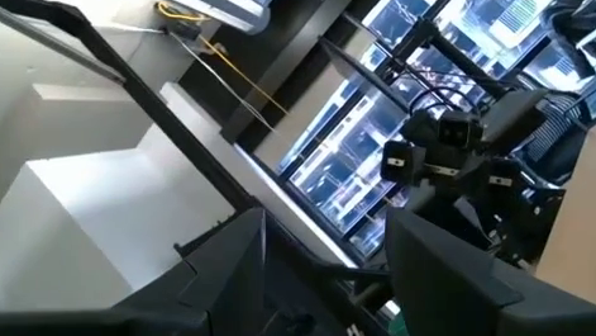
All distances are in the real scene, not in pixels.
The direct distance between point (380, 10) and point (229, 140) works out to one hundred ninety-nine centimetres.
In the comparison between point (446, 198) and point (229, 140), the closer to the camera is point (446, 198).
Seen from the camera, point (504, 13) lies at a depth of three hundred fifty-seven centimetres.
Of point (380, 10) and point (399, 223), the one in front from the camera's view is point (399, 223).
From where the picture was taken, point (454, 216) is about one hundred eight centimetres away.
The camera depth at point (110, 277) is three hundred six centimetres.
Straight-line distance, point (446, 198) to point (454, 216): five centimetres.
